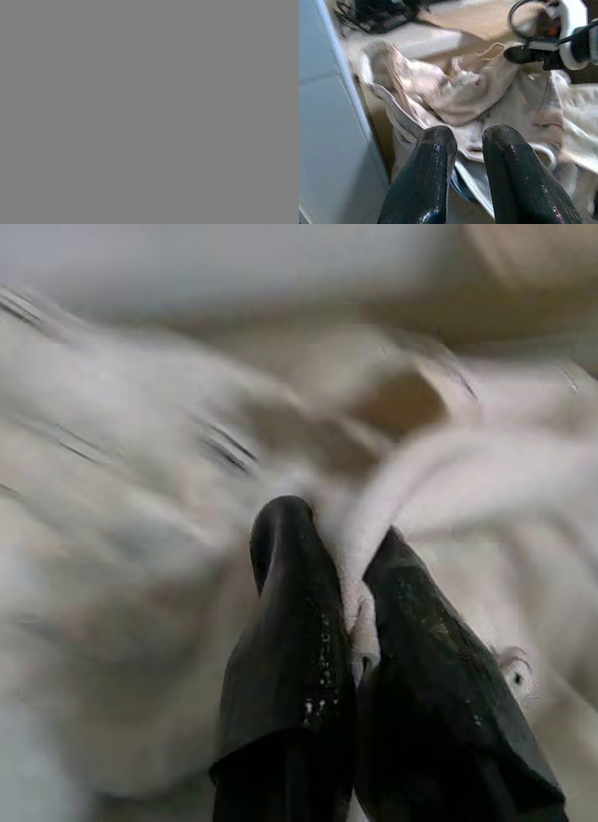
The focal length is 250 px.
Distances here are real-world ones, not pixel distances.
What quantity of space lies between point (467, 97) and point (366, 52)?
0.636ft

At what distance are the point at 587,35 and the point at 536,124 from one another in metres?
0.142

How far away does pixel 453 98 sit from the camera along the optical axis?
0.458 metres

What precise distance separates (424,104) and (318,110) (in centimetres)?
17.6

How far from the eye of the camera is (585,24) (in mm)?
339

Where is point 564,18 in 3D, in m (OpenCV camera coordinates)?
(0.154, -0.125, 0.334)

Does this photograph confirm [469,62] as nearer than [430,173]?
No

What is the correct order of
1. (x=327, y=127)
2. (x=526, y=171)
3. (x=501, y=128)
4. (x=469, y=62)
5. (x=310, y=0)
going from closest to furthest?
(x=526, y=171), (x=501, y=128), (x=310, y=0), (x=327, y=127), (x=469, y=62)

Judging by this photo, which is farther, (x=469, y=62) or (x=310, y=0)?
(x=469, y=62)

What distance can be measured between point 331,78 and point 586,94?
1.301ft

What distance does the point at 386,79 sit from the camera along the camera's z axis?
16.61 inches

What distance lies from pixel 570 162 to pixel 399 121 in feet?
0.830

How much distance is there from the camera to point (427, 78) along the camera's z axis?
46.3cm

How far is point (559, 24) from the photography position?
0.345 m

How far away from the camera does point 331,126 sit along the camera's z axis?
1.142ft

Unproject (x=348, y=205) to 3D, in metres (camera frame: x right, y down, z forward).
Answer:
(-0.173, 0.162, 0.430)

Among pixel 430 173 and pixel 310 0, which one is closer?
pixel 430 173

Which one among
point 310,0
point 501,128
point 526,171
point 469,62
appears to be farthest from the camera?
point 469,62

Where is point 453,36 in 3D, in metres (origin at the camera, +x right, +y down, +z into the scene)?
(0.011, -0.185, 0.613)

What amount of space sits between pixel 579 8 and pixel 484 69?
7.00 inches

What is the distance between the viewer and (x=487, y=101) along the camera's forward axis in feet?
1.455

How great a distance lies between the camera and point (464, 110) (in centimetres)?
45.0

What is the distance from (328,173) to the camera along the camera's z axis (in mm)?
381
